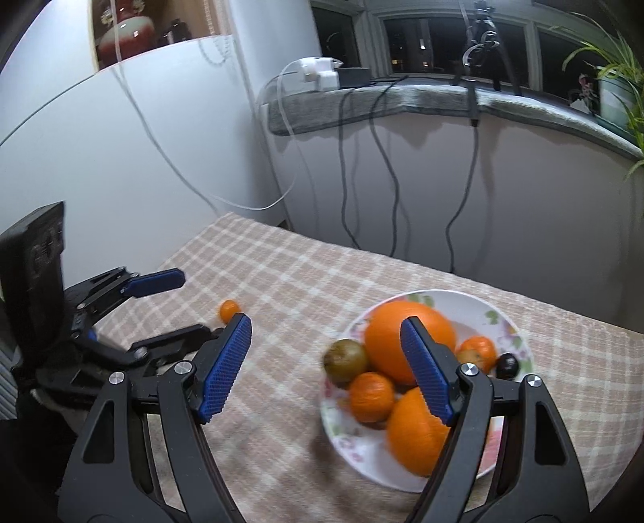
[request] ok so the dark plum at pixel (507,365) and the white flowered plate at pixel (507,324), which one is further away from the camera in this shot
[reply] white flowered plate
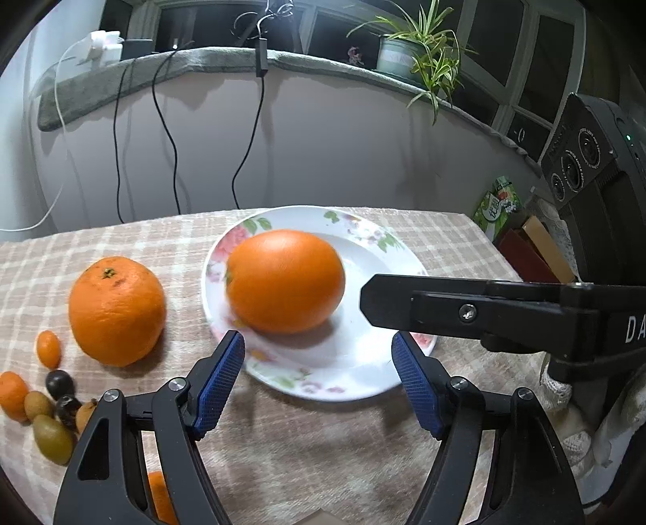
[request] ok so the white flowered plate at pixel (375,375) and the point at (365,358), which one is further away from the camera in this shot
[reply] point at (365,358)
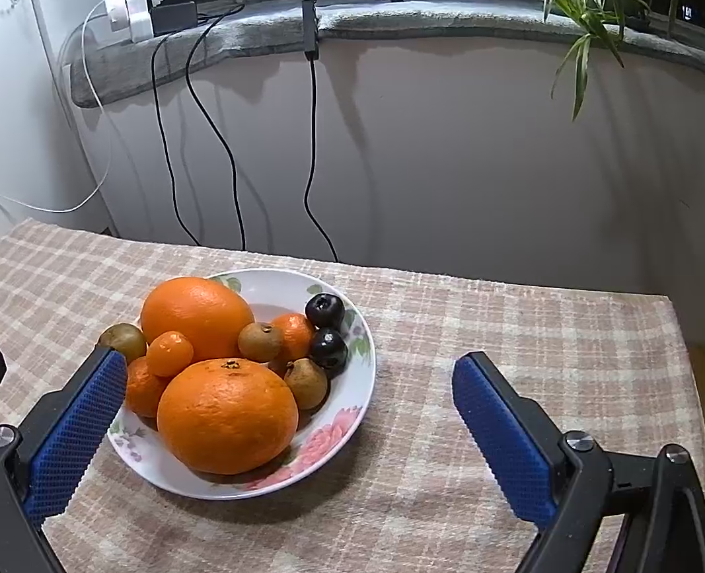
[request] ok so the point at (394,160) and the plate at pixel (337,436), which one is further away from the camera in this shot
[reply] point at (394,160)
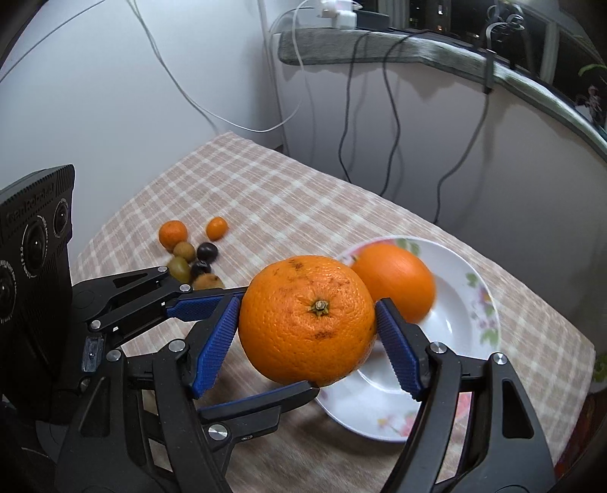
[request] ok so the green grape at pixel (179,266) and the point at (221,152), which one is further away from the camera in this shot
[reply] point at (221,152)
